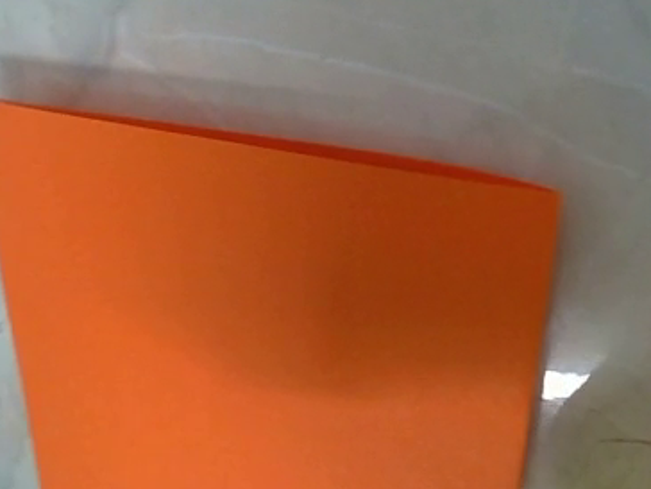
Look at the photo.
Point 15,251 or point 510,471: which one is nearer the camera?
Point 510,471 is nearer the lens.

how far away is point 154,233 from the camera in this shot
Somewhere near 0.110 m.

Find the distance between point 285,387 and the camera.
Estimated at 0.109 m.

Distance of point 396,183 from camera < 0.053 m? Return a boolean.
False

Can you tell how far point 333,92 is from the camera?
That's 0.090 m.

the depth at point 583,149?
Approximately 0.077 m.

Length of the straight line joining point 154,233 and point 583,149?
My estimate is 0.065 m.

